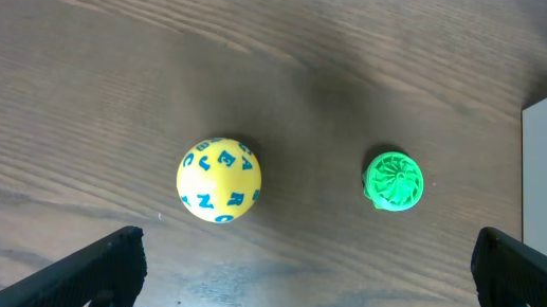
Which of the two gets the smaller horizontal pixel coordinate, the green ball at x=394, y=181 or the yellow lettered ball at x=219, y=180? the yellow lettered ball
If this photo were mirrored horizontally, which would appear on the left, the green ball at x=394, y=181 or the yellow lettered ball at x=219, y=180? the green ball
